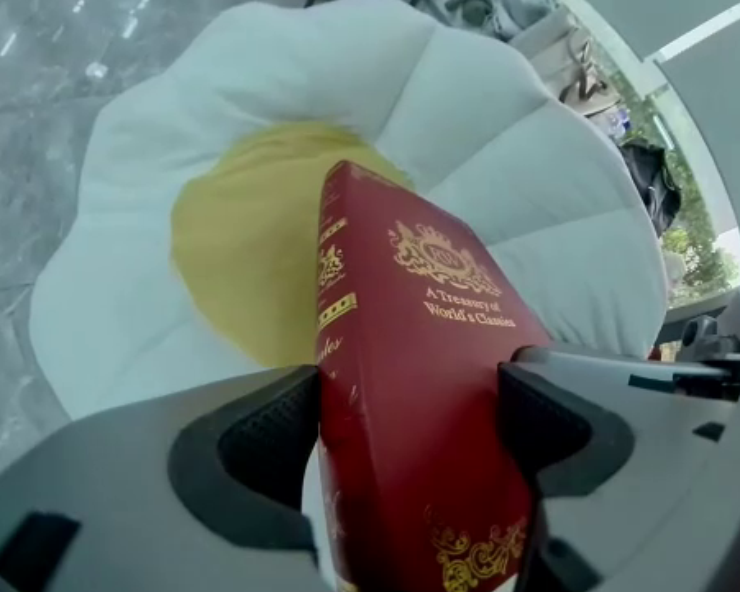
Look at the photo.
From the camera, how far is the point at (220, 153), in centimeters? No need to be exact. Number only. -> 25
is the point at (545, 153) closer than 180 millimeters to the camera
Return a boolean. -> False
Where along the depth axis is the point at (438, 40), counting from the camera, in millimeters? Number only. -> 269
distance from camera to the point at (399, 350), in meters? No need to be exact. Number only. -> 0.08
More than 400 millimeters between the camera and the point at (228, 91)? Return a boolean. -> False
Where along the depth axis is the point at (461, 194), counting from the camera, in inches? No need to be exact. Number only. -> 14
